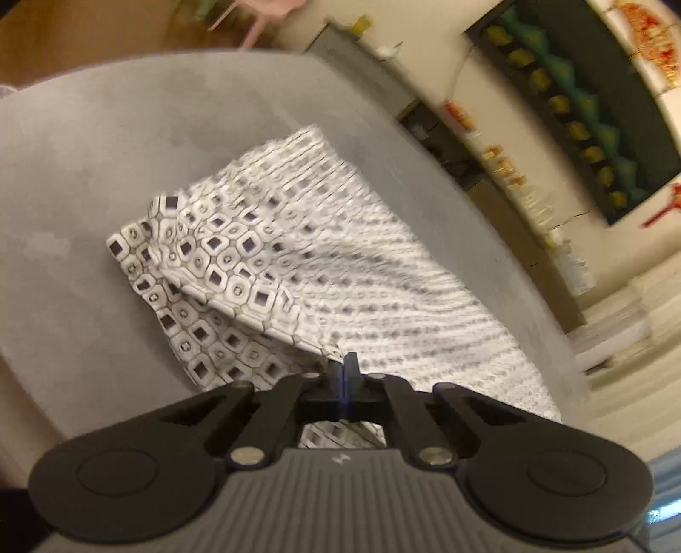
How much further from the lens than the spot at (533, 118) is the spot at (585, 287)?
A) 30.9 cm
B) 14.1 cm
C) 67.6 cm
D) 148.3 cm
A

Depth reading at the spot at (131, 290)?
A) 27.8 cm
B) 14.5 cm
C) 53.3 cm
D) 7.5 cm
B

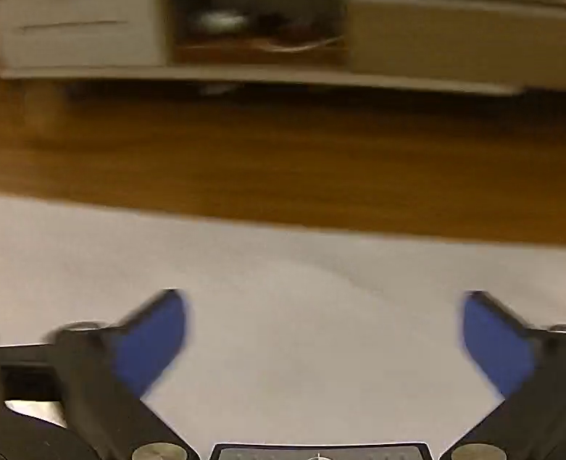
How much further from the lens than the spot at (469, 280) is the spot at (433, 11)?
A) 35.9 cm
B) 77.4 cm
B

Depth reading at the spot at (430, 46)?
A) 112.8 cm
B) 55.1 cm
A

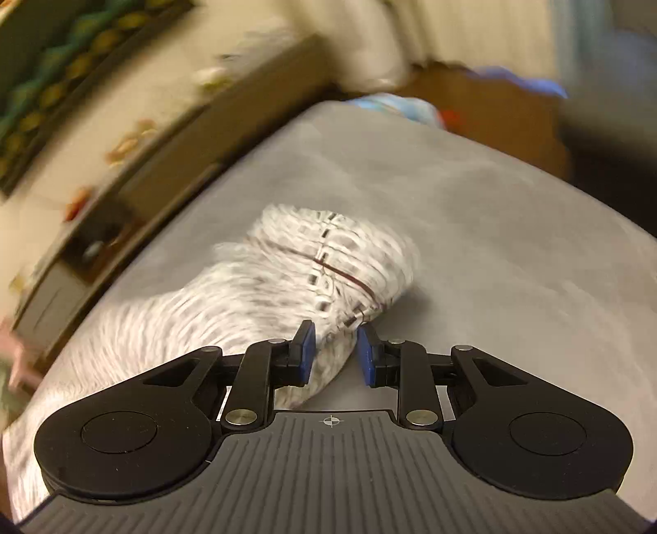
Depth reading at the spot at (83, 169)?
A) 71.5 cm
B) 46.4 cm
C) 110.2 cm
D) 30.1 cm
C

